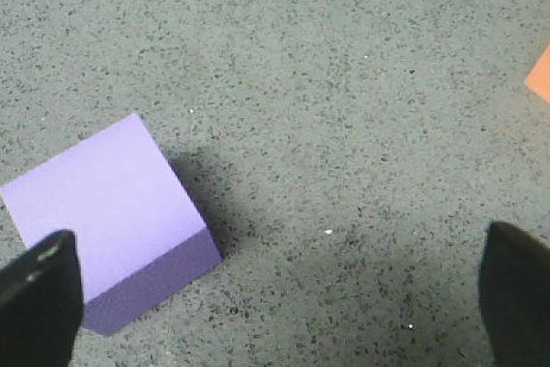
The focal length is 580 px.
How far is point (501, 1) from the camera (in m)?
0.34
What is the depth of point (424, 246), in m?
0.28
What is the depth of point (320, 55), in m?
0.33
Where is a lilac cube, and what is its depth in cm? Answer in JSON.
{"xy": [111, 188], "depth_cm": 23.2}
